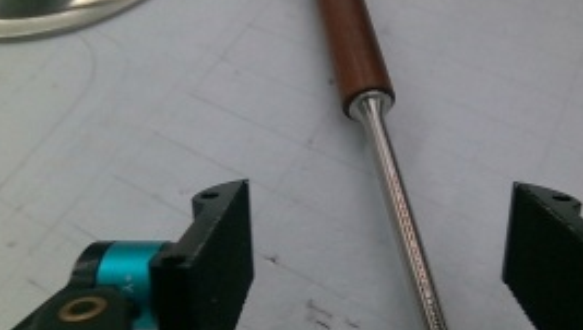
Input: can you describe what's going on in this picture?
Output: a gripper with two black jaws is open over a scuffed, pale grey surface. between the jaws lies a tool with a reddish-brown handle and a thin, shiny shaft. part of a round, shiny rim shows in the top left corner.
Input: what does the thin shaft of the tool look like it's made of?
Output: shiny metal
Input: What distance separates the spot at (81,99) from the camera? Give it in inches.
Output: I'd say 7 inches.
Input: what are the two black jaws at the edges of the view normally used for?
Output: they're used for gripping and picking up objects.
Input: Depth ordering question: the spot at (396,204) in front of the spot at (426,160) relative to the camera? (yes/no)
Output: Yes.
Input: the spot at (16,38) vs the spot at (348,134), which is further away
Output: The spot at (16,38), I'd say.
